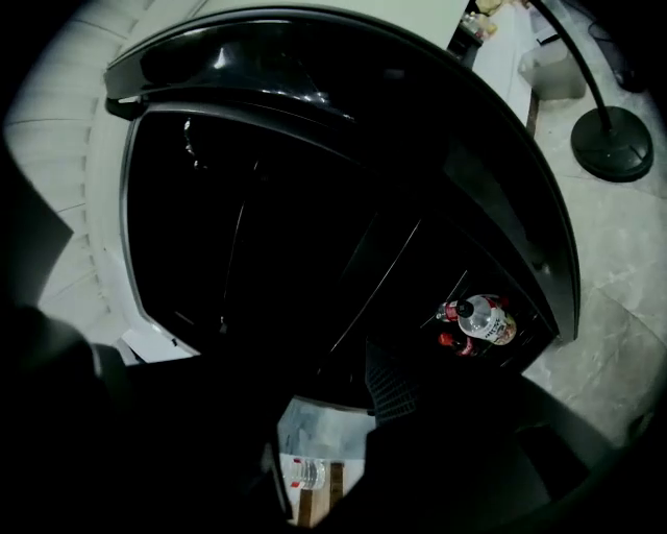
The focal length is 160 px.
### How far is the spot at pixel (462, 353) from me, looking through this camera, in centimeters?
The depth is 28.8 cm.

### Can you tell how far the spot at pixel (460, 278) is from the camera, in centimeters?
The depth is 44.5 cm.

### Ranking the spot at pixel (350, 408) and the spot at pixel (450, 342) by distance from the camera, which comes out farther?
The spot at pixel (450, 342) is further away.

### Estimate depth: the spot at pixel (448, 339). (in centimeters)
About 29.5 cm from the camera.

### If I drew a straight line from the spot at pixel (460, 278) to the spot at pixel (462, 353), how long would it be, in centimeters?
Just about 25.5 cm.

